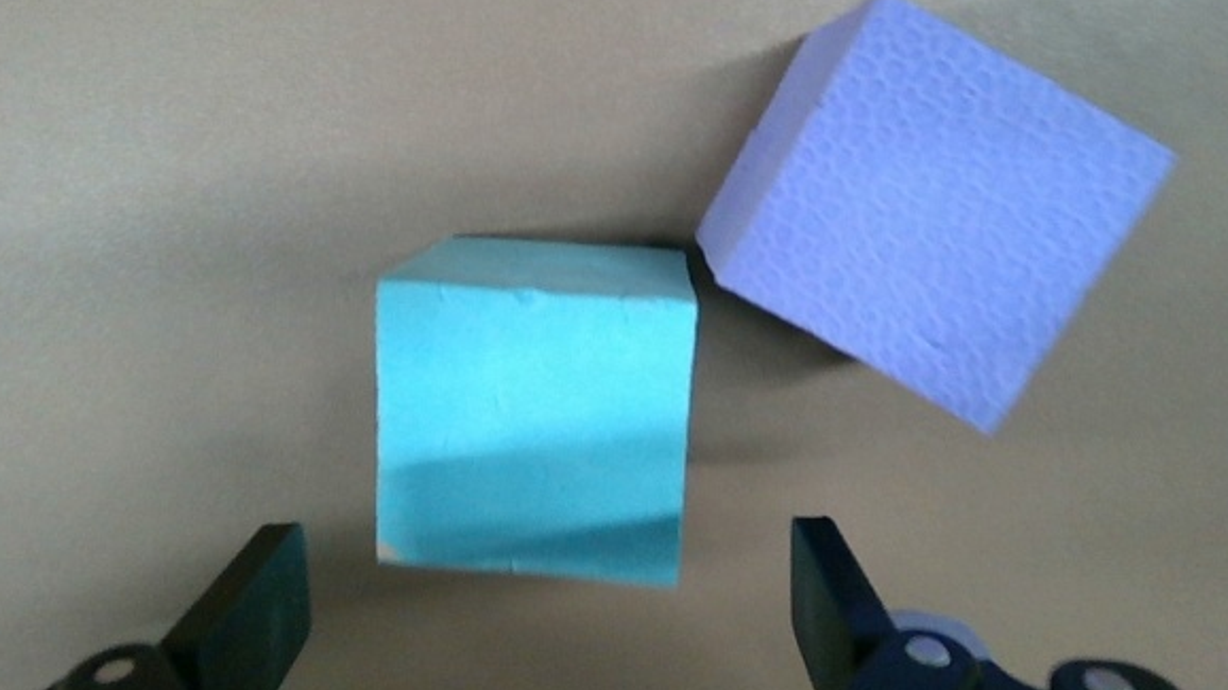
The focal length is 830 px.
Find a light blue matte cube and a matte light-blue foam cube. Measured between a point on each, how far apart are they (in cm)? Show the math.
Light blue matte cube: pixel (532, 359), depth ≈ 15.7 cm
Matte light-blue foam cube: pixel (925, 204), depth ≈ 14.5 cm
Difference across the image ≈ 7.6 cm
Depth difference = 15.7 - 14.5 = 1.2 cm
Total distance = sqrt(difference across the image^2 + depth difference^2) = sqrt(7.6^2 + 1.2^2) = 7.7 cm
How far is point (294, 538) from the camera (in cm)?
14.4
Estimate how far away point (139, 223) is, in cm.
21.8
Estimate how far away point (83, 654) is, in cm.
23.9
